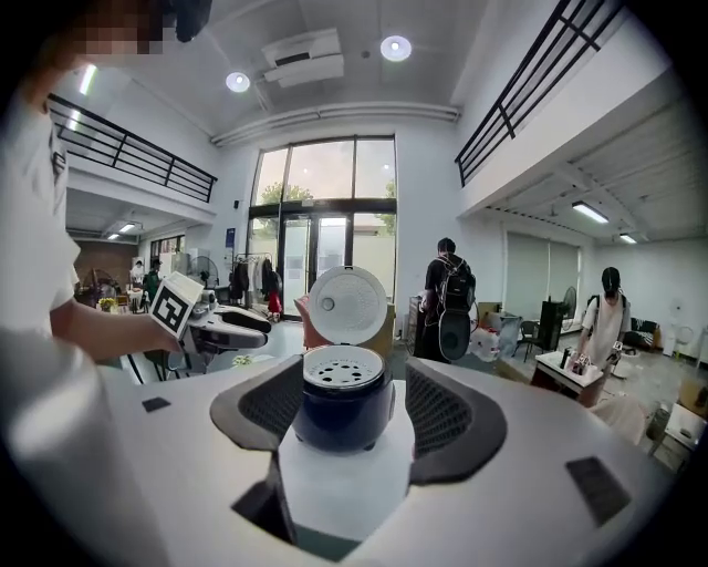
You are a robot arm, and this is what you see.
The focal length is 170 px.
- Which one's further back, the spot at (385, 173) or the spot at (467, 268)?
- That's the spot at (385, 173).
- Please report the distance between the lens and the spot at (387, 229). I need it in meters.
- It's roughly 2.94 meters from the lens.
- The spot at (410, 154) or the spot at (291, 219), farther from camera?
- The spot at (291, 219) is the farther one.
